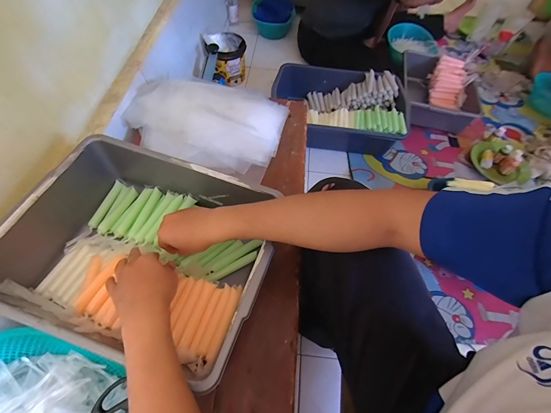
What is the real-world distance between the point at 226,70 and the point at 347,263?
3.656 ft

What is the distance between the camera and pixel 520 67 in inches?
61.11

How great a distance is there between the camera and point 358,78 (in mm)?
1170

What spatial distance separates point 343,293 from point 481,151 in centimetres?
111.6

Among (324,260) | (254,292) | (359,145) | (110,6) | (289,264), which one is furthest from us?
(359,145)

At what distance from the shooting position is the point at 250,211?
15.29 inches

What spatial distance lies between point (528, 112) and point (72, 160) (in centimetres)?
183.1

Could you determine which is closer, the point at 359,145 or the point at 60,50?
the point at 60,50

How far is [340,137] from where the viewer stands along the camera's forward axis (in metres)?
1.023

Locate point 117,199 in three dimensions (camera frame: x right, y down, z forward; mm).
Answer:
(-322, -15, 576)

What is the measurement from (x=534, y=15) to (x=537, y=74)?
692 millimetres

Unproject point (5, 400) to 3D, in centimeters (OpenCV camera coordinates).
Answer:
(-34.8, 25.0, 36.4)

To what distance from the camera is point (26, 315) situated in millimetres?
357

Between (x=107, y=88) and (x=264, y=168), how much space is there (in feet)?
1.468

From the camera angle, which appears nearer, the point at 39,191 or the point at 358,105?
the point at 39,191

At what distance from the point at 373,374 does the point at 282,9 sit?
1.763 metres

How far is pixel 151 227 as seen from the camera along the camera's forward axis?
52.2 cm

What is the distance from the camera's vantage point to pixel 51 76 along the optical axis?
1.784ft

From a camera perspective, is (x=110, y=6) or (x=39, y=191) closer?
(x=39, y=191)

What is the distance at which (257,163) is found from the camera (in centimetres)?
65.7

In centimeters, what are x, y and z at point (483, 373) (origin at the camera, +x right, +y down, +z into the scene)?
(18.0, 14.4, 24.4)

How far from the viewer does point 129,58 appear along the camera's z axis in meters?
0.783

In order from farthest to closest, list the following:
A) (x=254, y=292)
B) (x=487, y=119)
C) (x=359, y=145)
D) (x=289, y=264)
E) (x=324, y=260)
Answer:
(x=487, y=119) → (x=359, y=145) → (x=289, y=264) → (x=324, y=260) → (x=254, y=292)
